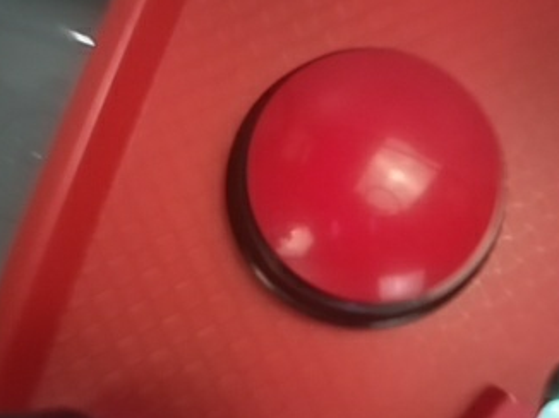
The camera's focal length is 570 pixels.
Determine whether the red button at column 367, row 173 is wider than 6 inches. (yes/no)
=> no
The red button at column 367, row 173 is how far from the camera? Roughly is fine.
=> about 15 centimeters
